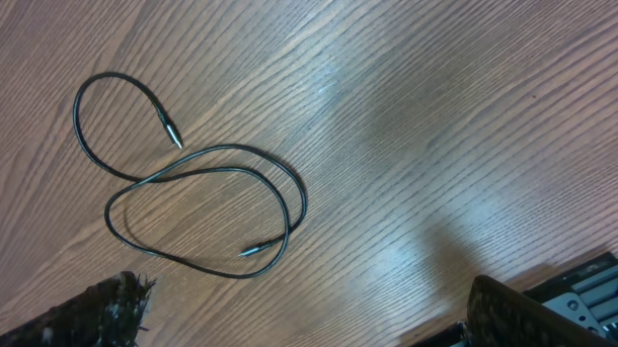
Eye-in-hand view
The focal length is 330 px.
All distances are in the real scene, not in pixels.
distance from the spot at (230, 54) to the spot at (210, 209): 17.6cm
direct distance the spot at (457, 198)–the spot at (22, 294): 60.3cm
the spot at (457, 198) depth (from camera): 33.6cm
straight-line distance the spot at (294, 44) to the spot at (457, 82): 15.7cm
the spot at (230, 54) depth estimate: 32.5cm
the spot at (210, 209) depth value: 38.4cm
